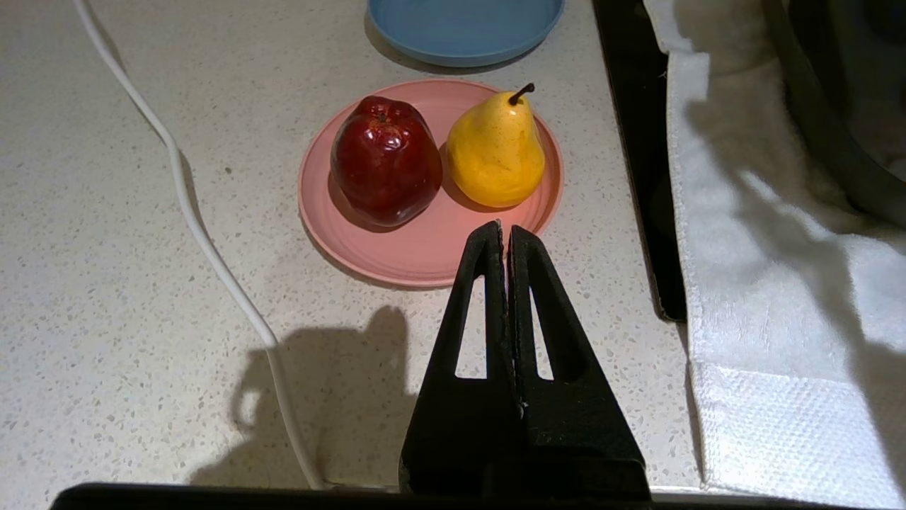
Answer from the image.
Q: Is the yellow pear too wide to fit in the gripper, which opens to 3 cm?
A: Yes
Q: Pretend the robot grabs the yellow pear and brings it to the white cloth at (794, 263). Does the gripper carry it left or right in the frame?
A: Right
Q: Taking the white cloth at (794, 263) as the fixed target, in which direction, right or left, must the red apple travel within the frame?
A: Right
